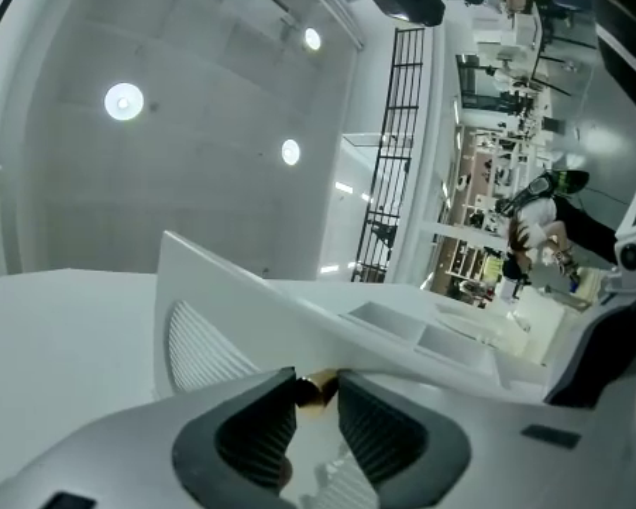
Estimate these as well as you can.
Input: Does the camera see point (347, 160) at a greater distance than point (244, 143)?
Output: Yes.
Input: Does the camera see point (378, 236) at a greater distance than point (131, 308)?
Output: Yes.
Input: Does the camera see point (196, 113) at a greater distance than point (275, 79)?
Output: No.
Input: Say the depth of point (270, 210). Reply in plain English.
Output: The camera is separated from point (270, 210) by 5.69 m.
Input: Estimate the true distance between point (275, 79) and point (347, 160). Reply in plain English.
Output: The distance separating point (275, 79) and point (347, 160) is roughly 3.12 m.
